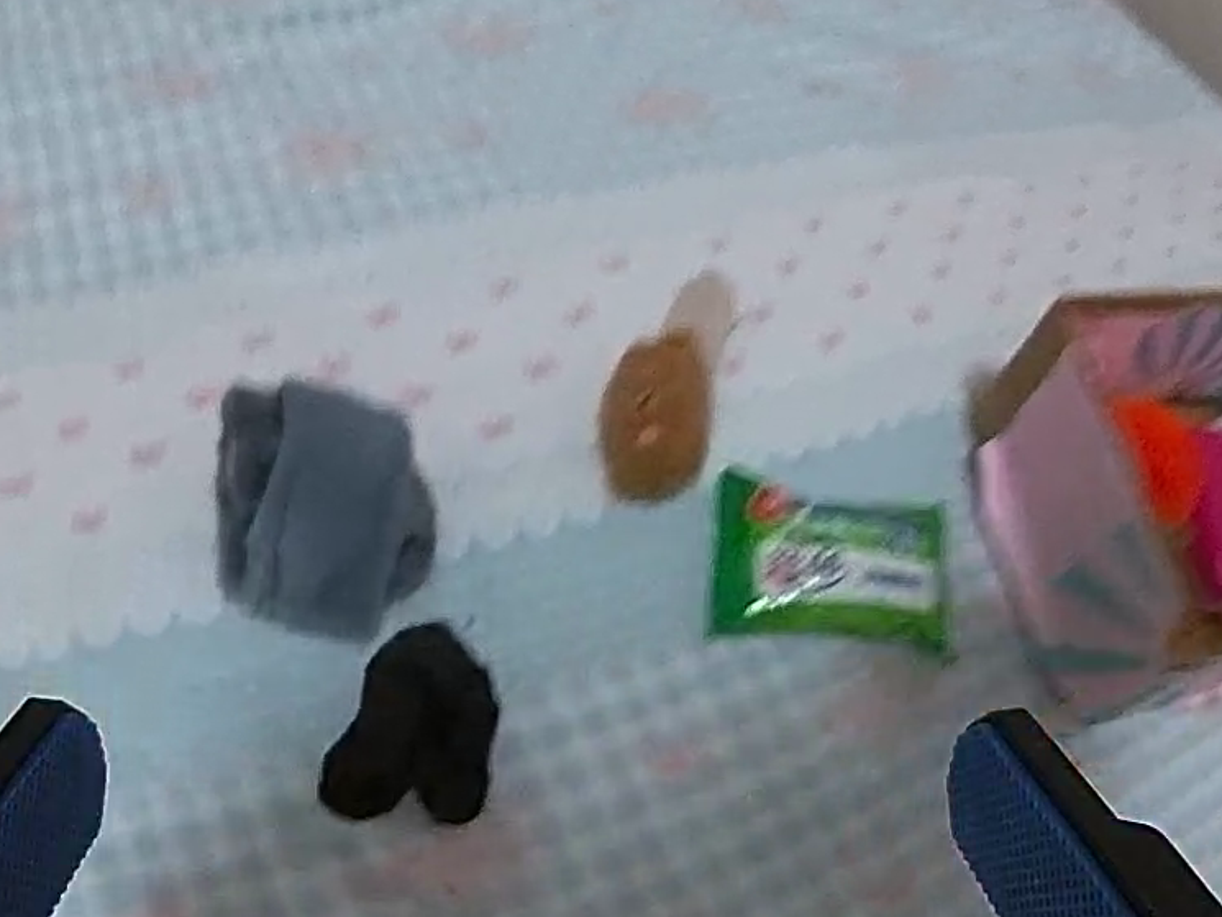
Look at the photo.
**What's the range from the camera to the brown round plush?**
0.436 m

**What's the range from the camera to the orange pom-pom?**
0.428 m

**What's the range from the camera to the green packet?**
0.415 m

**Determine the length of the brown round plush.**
0.073 m

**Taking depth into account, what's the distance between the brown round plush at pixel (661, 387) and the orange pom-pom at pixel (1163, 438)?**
0.257 m

